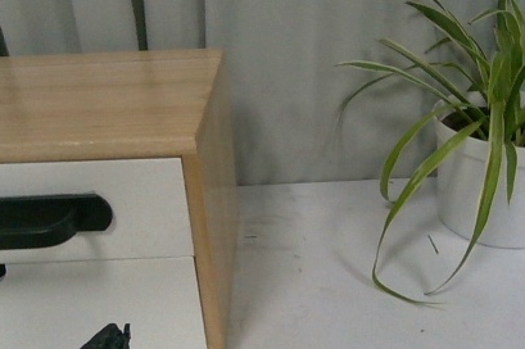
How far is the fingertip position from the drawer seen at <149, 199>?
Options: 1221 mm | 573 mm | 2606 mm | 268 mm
268 mm
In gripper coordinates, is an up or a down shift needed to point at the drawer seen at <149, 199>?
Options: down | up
down
